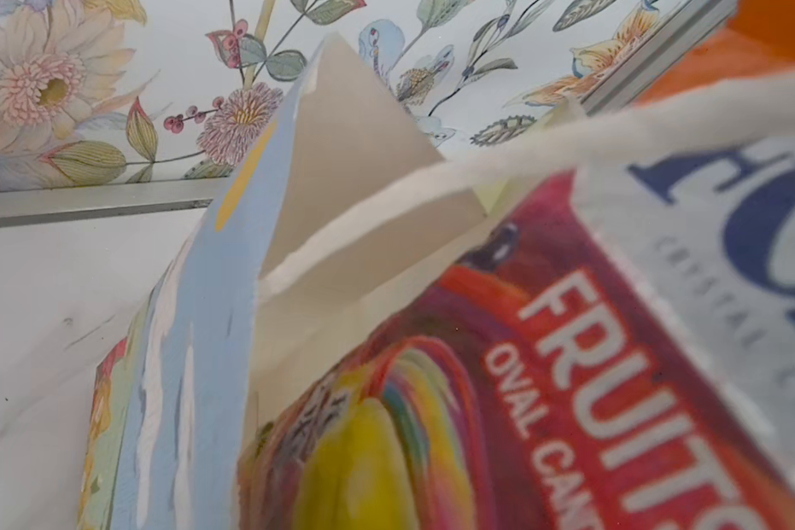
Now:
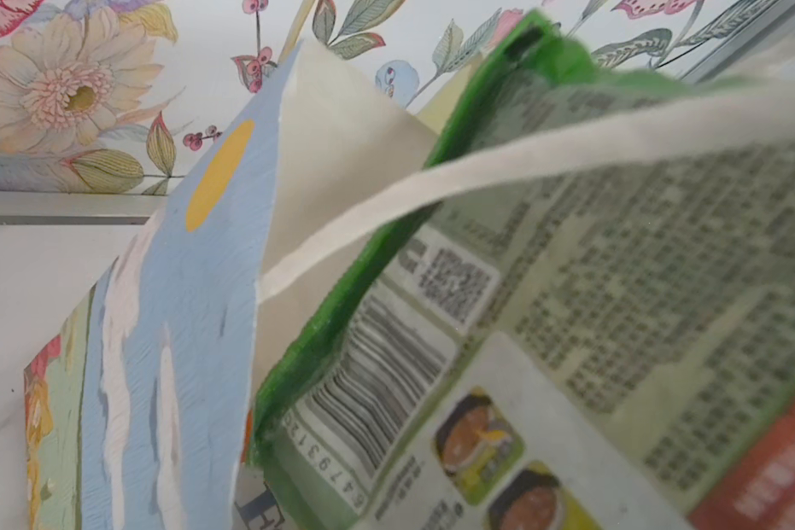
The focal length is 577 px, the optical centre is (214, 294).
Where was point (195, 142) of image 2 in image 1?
[176, 124]
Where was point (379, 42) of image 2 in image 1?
[359, 3]
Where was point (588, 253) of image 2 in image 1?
moved
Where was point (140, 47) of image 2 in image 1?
[109, 32]
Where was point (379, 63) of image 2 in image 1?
[361, 25]
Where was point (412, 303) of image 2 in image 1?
moved
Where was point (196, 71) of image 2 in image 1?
[170, 51]
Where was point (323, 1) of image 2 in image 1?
out of view
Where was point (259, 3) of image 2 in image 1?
out of view
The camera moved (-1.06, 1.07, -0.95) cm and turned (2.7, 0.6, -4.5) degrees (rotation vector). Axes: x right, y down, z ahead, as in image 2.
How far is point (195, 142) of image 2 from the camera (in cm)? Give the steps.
Same point in image 1: (176, 124)
Lens distortion: small, but non-square pixels can throw off triangulation
Depth by eye ≈ 49.1 cm
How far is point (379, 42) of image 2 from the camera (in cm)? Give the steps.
Same point in image 1: (359, 3)
Lens distortion: small, but non-square pixels can throw off triangulation
Depth by eye ≈ 47.3 cm
